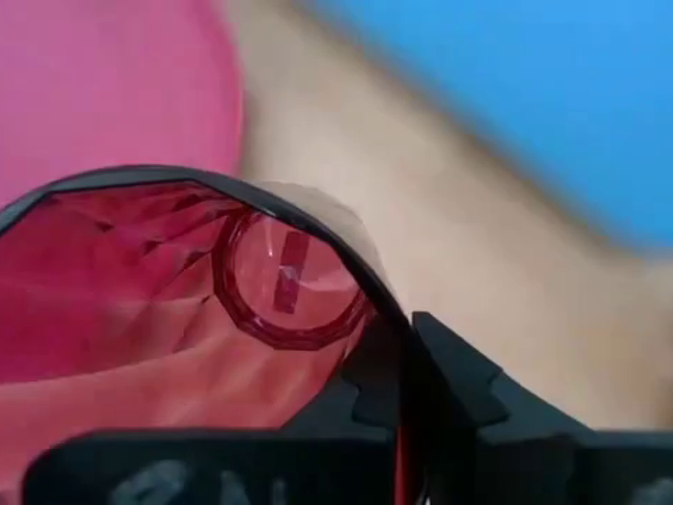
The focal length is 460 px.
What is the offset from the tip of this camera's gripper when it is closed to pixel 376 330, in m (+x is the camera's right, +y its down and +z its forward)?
(-0.009, -0.003, -0.018)

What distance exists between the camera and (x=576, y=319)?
24.0cm

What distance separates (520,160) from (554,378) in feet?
0.40

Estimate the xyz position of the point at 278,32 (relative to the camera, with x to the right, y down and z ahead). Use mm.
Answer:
(-34, -128, 269)

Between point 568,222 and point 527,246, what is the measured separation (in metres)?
0.03

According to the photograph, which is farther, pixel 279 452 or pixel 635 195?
pixel 635 195

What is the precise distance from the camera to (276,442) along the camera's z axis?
1.35 inches

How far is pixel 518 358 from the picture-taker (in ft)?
0.77

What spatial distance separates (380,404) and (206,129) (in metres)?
0.22

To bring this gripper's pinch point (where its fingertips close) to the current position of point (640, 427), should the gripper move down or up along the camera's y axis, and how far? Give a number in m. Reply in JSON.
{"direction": "down", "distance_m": 0.074}

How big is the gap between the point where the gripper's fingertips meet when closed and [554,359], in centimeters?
16.6

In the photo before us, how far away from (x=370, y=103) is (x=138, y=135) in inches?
5.09

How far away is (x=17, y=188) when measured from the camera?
0.25m

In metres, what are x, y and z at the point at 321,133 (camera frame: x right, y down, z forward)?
(-0.008, -0.066, 0.256)

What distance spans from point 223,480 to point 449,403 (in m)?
0.04

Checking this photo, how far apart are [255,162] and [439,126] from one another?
0.347ft

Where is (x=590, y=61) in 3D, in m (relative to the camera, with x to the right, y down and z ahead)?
(0.154, -0.116, 0.265)

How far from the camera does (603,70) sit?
0.26 m

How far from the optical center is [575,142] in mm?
255

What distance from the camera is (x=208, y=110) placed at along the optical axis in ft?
0.82

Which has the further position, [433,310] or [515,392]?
[433,310]

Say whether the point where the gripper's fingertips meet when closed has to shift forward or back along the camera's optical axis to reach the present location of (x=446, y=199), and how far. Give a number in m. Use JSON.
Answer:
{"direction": "forward", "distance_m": 0.142}

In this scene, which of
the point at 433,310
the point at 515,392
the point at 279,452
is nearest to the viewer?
the point at 279,452

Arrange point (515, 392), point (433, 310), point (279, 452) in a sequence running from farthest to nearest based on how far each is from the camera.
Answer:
1. point (433, 310)
2. point (515, 392)
3. point (279, 452)

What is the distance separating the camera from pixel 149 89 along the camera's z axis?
0.848 ft

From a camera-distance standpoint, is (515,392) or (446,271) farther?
(446,271)

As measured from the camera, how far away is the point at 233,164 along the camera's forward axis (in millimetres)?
254
